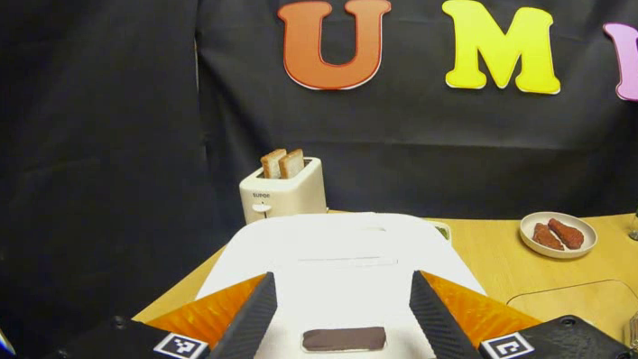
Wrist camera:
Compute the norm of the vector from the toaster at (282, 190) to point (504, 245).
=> The distance is about 48.5 cm.
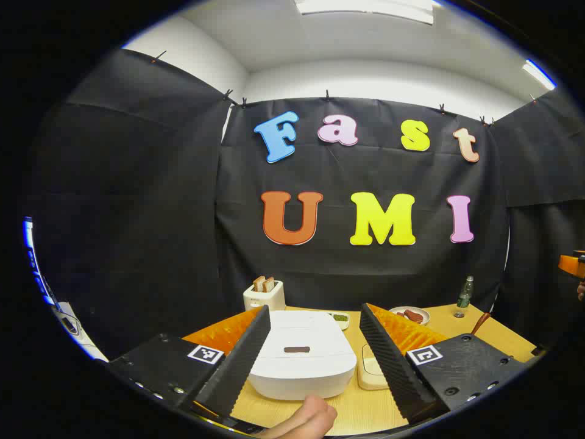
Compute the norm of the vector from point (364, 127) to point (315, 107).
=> The distance is about 34.1 cm.
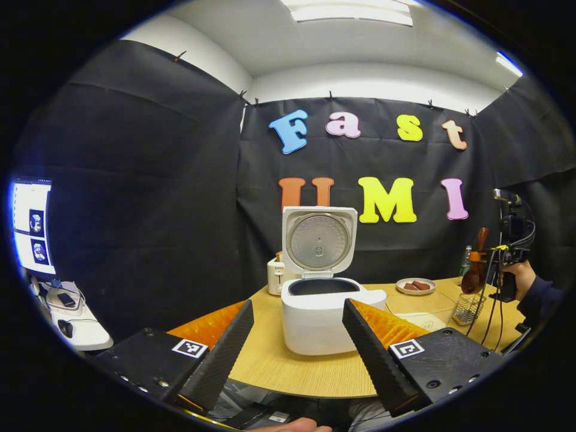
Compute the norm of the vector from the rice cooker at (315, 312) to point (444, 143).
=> The distance is about 141.0 cm.
